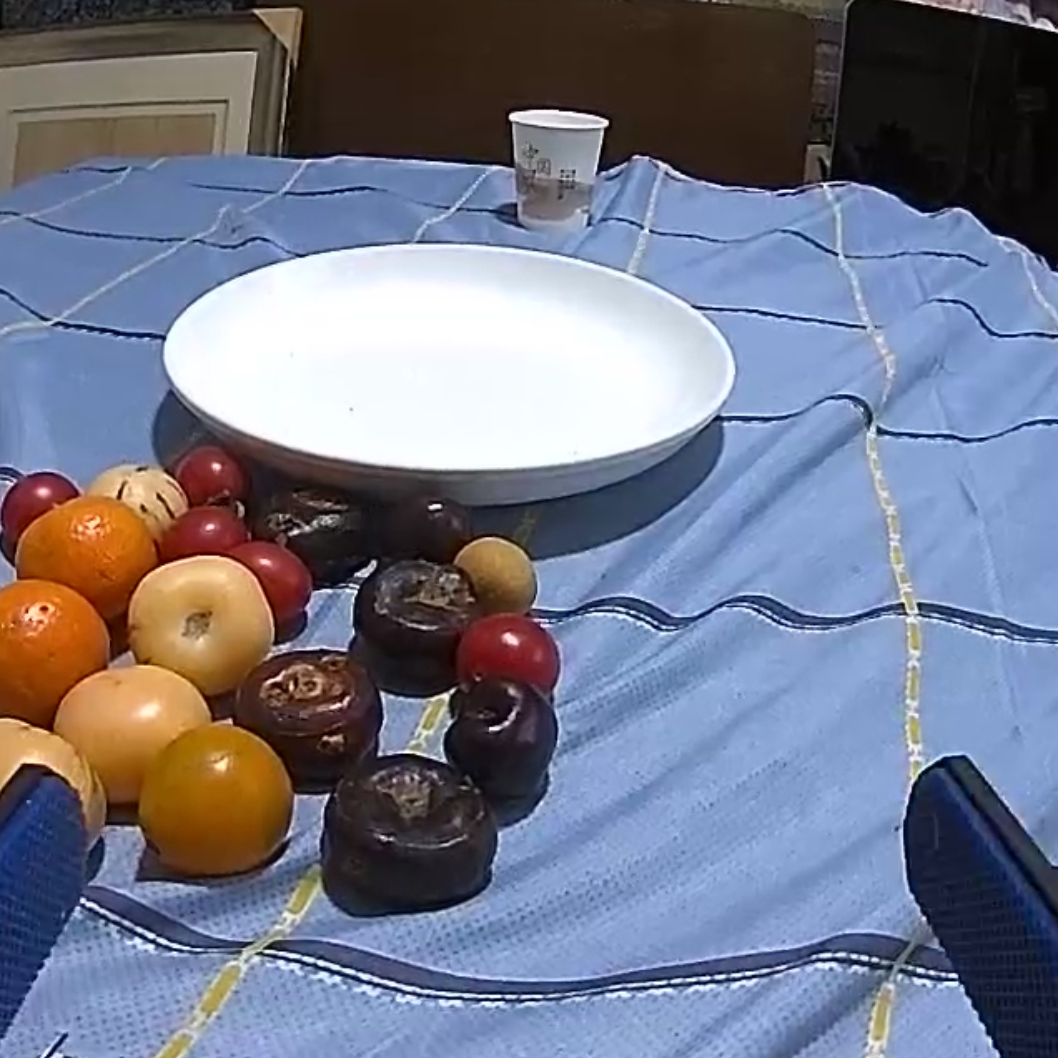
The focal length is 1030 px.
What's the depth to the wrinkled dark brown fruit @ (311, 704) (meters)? 0.270
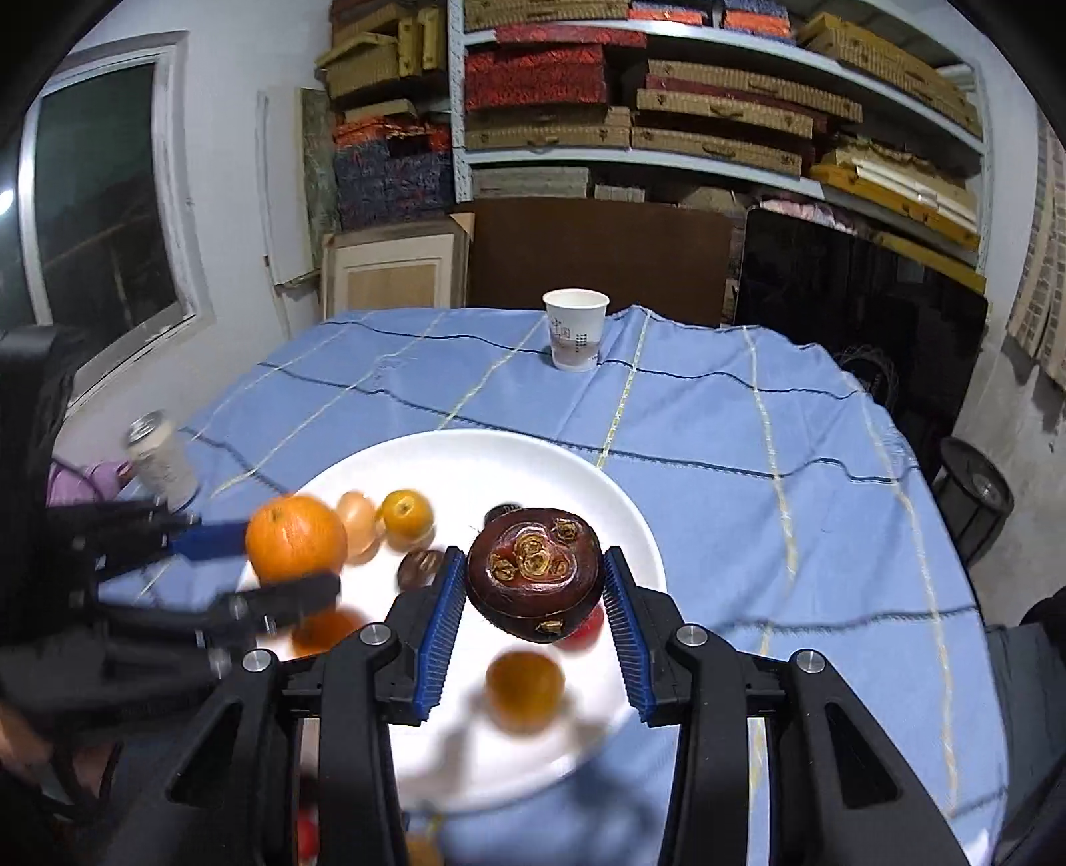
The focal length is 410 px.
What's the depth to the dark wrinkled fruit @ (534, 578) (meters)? 0.109
